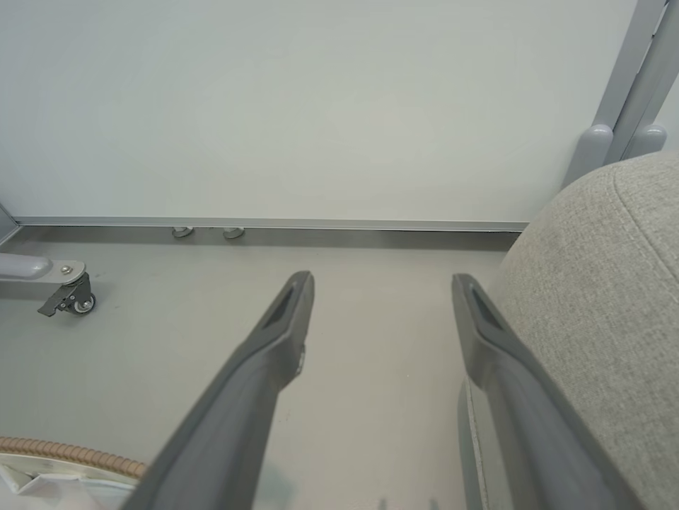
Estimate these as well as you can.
### For this image, determine the depth of the plain wall at pixel [271, 105]. Give it in inches. No need to be exact. Return JSON.
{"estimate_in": 18}

### When you look at this picture and think about how far things are from the camera, which would you say is nearer, pixel [235, 175] or pixel [515, 416]? Return JSON.
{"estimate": "pixel [515, 416]"}

### Tell me the distance from the camera to pixel [503, 343]. Give it in inches. No need to be exact. Return JSON.
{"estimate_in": 3}

